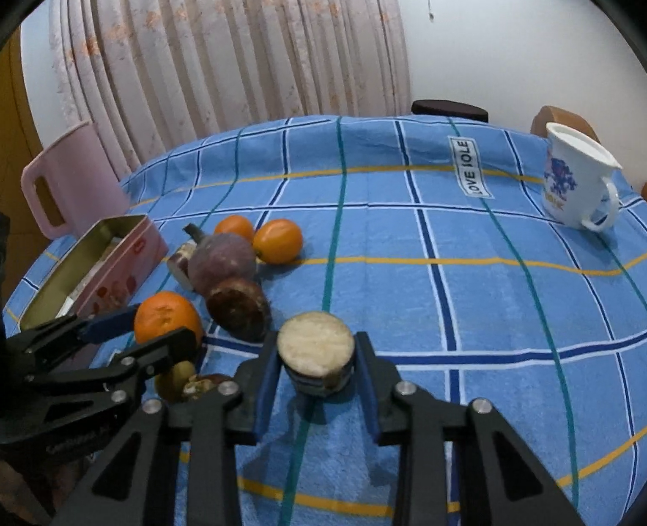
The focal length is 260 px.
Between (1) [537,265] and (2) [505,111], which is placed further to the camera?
(2) [505,111]

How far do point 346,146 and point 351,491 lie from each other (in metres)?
0.33

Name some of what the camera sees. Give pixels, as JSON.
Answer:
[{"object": "pink jug", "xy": [67, 184]}, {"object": "white mug", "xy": [578, 181]}]

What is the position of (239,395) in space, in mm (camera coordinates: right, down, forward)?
(-26, 42, 71)

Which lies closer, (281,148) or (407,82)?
(281,148)

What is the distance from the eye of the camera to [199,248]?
0.531 feet

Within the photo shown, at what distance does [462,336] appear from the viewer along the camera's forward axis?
0.13m

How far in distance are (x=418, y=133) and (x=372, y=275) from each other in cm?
21.2

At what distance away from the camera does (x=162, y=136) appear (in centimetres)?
83.7

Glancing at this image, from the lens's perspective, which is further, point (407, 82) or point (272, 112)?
point (407, 82)

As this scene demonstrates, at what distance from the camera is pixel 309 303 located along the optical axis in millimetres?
169

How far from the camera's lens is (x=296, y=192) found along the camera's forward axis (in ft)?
0.95

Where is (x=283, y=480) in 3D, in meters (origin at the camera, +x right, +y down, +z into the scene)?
(-0.018, 0.101, 0.088)

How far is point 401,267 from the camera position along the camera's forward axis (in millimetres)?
181

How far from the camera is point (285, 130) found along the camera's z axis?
32.7 cm

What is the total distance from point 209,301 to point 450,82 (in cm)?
258.8

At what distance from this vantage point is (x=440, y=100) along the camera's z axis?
68.80 inches

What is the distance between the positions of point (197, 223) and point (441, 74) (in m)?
2.51
